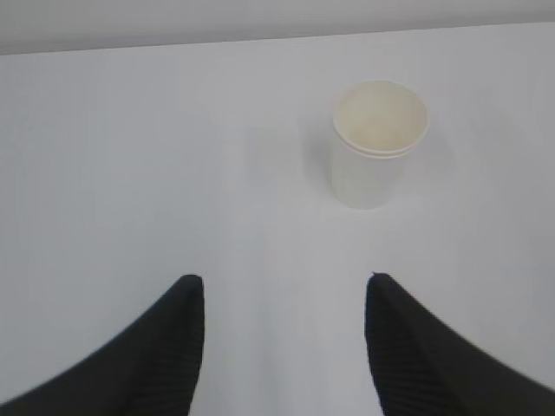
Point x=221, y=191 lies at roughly 38.0 centimetres from the camera.
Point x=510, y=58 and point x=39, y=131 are 50.2 centimetres apart.
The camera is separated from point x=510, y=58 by 47.7 centimetres.
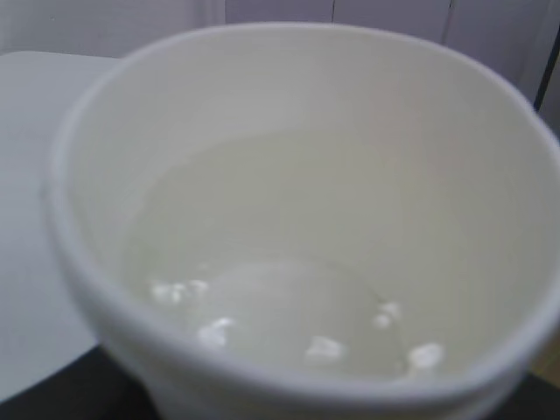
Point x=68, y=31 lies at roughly 63.5 centimetres from the camera.
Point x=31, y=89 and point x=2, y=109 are 5.6 centimetres apart.
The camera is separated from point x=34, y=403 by 6.5 centimetres.
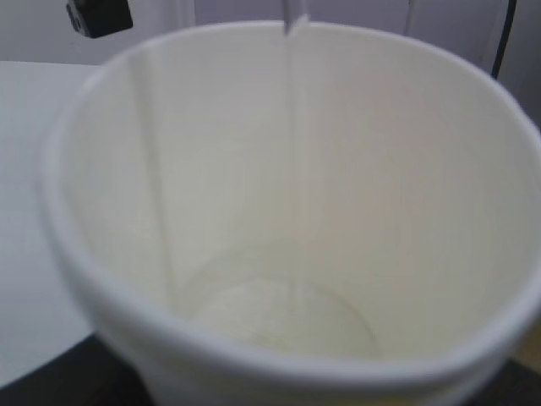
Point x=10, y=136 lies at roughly 41.9 centimetres from the camera.
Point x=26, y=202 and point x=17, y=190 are 2.1 centimetres apart.
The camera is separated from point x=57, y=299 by 25.6 centimetres.
